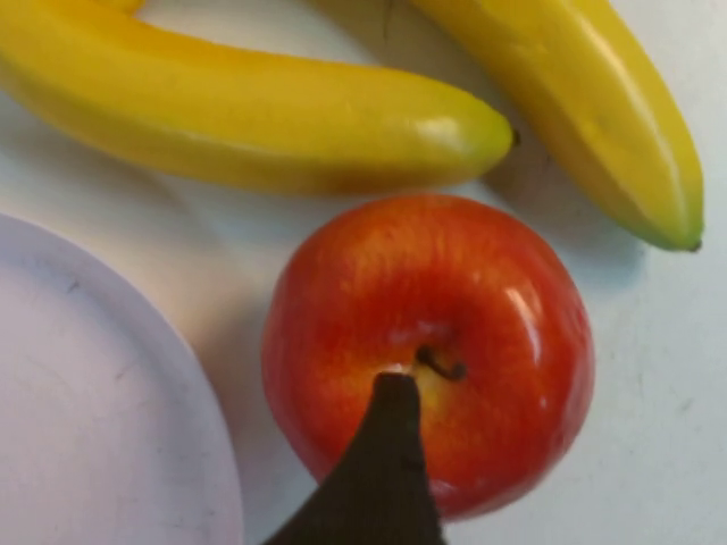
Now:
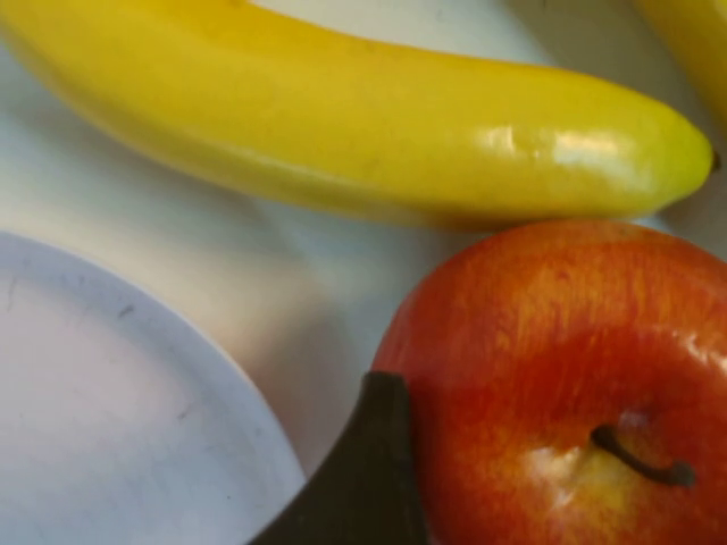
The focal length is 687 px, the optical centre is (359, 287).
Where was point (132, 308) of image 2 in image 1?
[78, 283]
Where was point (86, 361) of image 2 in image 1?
[39, 332]
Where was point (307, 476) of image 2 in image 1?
[227, 424]
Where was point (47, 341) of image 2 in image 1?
[7, 316]
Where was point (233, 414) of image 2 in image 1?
[162, 372]
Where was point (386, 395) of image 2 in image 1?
on the gripper
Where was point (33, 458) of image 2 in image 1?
out of view
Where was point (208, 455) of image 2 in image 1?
[141, 411]
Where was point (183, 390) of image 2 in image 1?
[120, 352]
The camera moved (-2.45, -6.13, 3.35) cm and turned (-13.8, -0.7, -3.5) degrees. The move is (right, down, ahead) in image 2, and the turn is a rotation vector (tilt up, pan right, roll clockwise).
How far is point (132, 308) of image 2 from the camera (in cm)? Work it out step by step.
In image 1: (78, 283)
Lens distortion: small
Without the rotation = (78, 283) rotated by (13.8, 0.7, 3.5) degrees = (84, 97)
Parallax in y = 97 - 308 = -211 px
Pixels from centre = 97 - 287 = -190 px
Depth = (focal length * move down - pixels from centre * move ahead) / parallax = (687 * (-6.13) - (-190) * 3.35) / (-211) = (-4211.31 - (-636.5)) / (-211) = -3574.81 / (-211) = 16.9 cm
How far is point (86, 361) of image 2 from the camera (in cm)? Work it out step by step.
In image 1: (39, 332)
Lens distortion: small
Without the rotation = (39, 332) rotated by (13.8, 0.7, 3.5) degrees = (47, 146)
Parallax in y = 146 - 361 = -215 px
Pixels from centre = 146 - 287 = -141 px
Depth = (focal length * move down - pixels from centre * move ahead) / parallax = (687 * (-6.13) - (-141) * 3.35) / (-215) = (-4211.31 - (-472.35)) / (-215) = -3738.96 / (-215) = 17.4 cm
